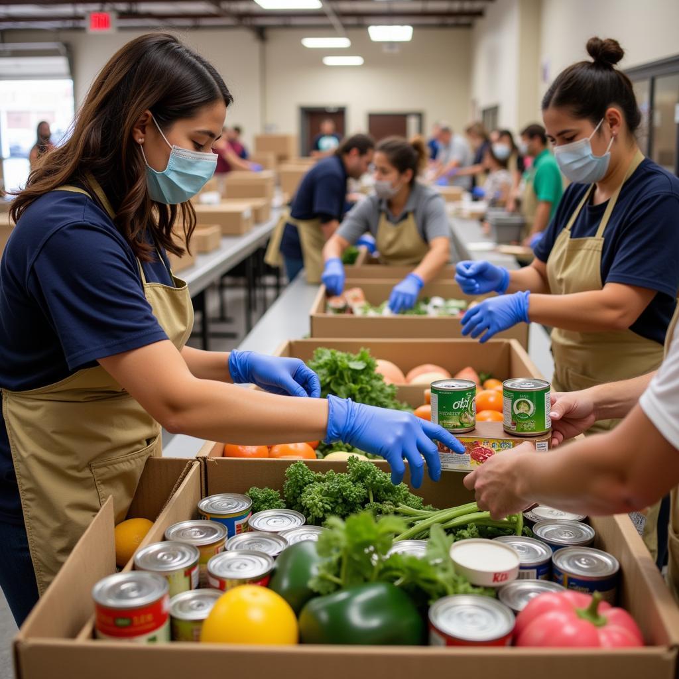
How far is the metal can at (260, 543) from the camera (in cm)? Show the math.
Endpoints: (229, 539), (286, 547)
True size ≈ 10.7 cm
Apparent size = √((286 − 229)² + (547 − 539)²) = 58 px
Focal length ≈ 750 px
Depth = focal length × true size ÷ apparent size = 750 × 10.7 ÷ 58 = 138.4 cm
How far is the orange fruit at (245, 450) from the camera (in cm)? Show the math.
Endpoints: (223, 451), (269, 452)
True size ≈ 12.1 cm
Apparent size = √((269 − 223)² + (452 − 451)²) = 46 px
Depth = focal length × true size ÷ apparent size = 750 × 12.1 ÷ 46 = 197.3 cm
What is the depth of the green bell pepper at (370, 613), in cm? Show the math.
Endpoints: (298, 620), (423, 620)
True size ≈ 18.3 cm
Apparent size = 423 − 298 = 125 px
Depth = focal length × true size ÷ apparent size = 750 × 18.3 ÷ 125 = 109.8 cm
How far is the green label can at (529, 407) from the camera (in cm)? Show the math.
Endpoints: (526, 377), (526, 436)
True size ≈ 12.3 cm
Apparent size = 436 − 377 = 59 px
Depth = focal length × true size ÷ apparent size = 750 × 12.3 ÷ 59 = 156.4 cm
